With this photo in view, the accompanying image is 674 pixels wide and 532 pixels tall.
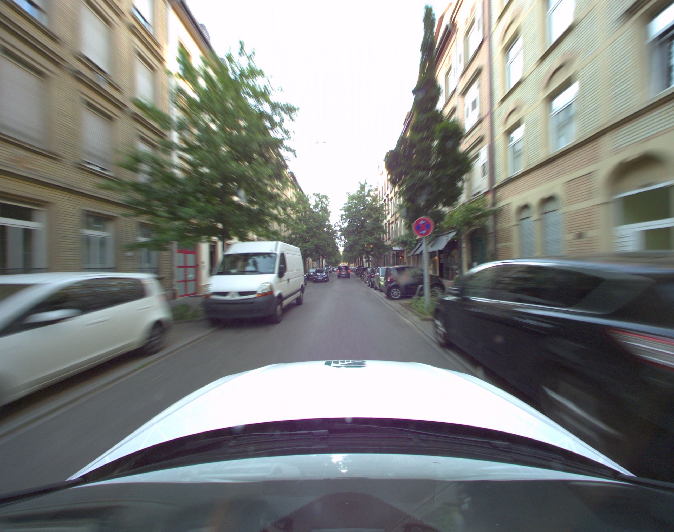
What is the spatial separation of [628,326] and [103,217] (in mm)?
12689

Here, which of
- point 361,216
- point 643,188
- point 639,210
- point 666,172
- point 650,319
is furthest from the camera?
point 361,216

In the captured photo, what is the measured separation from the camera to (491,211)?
10789 mm

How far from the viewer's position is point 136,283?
14.7 ft

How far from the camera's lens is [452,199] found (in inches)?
311

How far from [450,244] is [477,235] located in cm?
226

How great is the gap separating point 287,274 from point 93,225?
743 centimetres

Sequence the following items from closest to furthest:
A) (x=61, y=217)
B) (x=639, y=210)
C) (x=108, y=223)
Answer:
(x=639, y=210), (x=61, y=217), (x=108, y=223)

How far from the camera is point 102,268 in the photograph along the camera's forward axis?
9.03m

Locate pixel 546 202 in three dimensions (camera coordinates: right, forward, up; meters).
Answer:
(6.78, 8.36, 2.03)

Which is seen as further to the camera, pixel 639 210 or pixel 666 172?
pixel 639 210

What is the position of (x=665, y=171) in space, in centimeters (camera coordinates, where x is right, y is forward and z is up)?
(687, 535, 195)

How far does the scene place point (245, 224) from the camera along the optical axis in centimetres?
936

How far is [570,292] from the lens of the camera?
2.17 m

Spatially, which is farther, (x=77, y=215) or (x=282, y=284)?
(x=77, y=215)

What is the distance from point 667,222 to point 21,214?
16.9 m

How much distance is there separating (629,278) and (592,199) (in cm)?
702

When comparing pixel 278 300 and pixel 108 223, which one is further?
pixel 108 223

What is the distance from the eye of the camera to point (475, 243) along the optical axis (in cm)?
1293

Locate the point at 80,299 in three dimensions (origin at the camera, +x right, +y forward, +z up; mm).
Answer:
(-3717, 3595, -490)

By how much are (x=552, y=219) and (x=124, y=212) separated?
15198mm

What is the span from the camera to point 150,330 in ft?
14.9

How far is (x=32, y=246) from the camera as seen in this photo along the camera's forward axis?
7.74m
